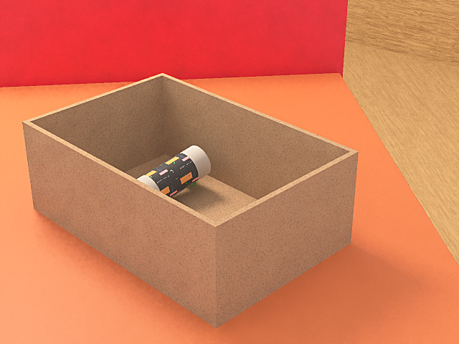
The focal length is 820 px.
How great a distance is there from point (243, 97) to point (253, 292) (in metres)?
0.994

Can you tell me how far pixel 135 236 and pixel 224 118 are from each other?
1.384 feet

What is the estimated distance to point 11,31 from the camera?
7.985ft

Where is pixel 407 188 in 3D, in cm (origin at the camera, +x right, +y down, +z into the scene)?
(42.6, 3.9, 196.4)

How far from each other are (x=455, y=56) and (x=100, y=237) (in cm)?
402.3

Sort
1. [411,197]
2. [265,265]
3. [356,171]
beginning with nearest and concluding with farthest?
[265,265]
[356,171]
[411,197]

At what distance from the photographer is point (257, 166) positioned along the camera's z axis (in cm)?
187.1

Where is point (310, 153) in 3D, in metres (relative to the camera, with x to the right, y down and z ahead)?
(0.170, -0.040, 1.733)

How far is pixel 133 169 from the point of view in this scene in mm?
2040

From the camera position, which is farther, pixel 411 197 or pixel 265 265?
pixel 411 197

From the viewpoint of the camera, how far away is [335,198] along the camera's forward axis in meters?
1.647

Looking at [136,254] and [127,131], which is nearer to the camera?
[136,254]

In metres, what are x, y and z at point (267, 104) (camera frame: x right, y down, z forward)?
(0.110, -0.198, 2.399)

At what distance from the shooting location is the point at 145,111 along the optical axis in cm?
201.1

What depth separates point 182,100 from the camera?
78.15 inches

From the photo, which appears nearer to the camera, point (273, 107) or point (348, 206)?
point (348, 206)

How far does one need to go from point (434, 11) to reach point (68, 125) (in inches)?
151.55

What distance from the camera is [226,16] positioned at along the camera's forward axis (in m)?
2.485

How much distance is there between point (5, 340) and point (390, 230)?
2.753ft

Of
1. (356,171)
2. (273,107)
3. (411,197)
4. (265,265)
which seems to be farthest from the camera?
(273,107)

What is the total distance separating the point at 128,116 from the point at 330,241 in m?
0.600

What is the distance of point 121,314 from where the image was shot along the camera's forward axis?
154.2 centimetres

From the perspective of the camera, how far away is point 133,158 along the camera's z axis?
203.4 centimetres
